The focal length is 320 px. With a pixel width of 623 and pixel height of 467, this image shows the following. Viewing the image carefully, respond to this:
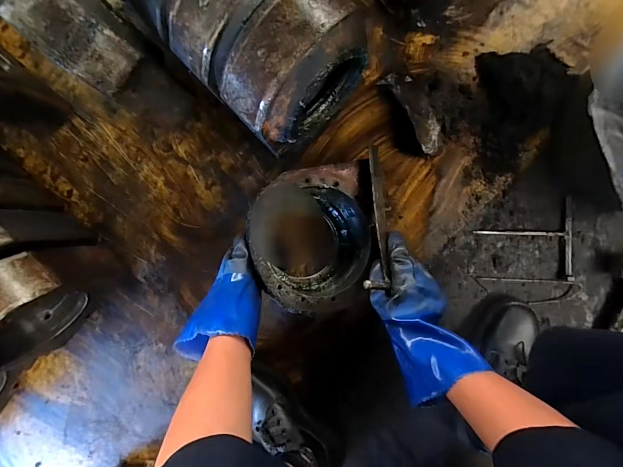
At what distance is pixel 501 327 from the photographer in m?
0.55

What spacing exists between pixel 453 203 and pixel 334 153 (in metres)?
0.24

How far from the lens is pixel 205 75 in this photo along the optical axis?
43.3 cm

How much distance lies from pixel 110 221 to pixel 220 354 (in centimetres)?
43.8

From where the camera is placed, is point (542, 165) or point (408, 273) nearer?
point (408, 273)

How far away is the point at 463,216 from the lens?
0.58m

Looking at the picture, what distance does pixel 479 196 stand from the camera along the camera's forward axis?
581 millimetres

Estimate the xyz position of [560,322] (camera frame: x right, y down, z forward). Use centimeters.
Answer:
(45.2, 16.2, 58.0)

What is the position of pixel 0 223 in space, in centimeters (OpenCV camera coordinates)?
(-48.4, -1.5, 49.7)

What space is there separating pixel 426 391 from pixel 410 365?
1.26 inches

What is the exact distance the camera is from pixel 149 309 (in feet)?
2.10

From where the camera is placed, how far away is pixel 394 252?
454 millimetres

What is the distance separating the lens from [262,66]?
384mm

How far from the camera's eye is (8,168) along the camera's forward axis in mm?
625

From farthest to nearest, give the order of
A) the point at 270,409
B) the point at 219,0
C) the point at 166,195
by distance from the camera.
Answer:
the point at 166,195 > the point at 270,409 > the point at 219,0

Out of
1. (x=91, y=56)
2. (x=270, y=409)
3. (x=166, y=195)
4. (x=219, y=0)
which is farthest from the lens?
(x=166, y=195)

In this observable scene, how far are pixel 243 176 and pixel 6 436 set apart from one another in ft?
2.40

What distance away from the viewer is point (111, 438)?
651 mm

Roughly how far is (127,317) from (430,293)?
58.5cm

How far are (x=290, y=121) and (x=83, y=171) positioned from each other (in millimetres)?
478

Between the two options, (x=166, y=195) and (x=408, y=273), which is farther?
(x=166, y=195)

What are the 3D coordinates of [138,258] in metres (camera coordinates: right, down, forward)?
(-0.348, 0.051, 0.644)

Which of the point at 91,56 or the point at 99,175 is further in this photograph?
the point at 99,175
